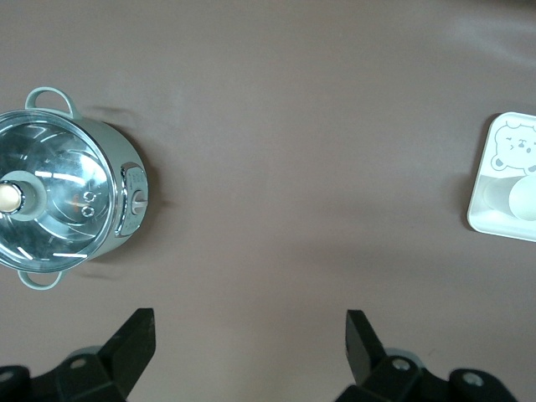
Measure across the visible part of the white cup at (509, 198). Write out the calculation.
Physical size ≈ 6.5 cm
Edge pixels: (509, 177), (509, 214)
Size in pixels = 214 - 177 = 37 px
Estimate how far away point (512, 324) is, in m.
0.630
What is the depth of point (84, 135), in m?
0.461
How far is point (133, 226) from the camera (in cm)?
54.5
